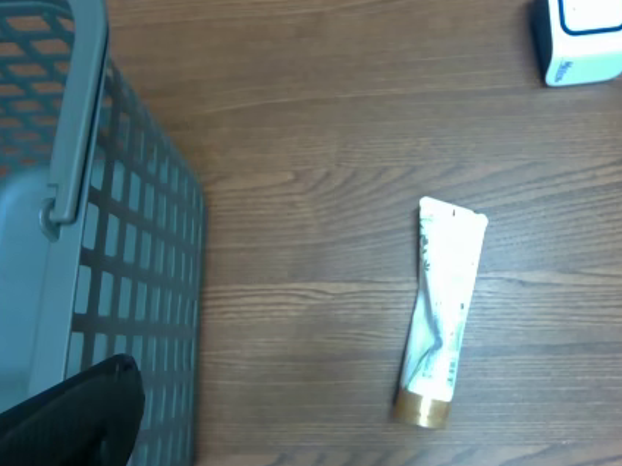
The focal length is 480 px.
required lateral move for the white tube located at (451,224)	Right.
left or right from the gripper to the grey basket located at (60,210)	Left.
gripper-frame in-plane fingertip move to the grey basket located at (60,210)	15.5 cm left and 2.6 cm down.
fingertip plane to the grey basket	13.4 cm.
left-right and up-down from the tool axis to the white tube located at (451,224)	6.6 cm right and 14.5 cm down.
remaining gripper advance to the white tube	34.8 cm.
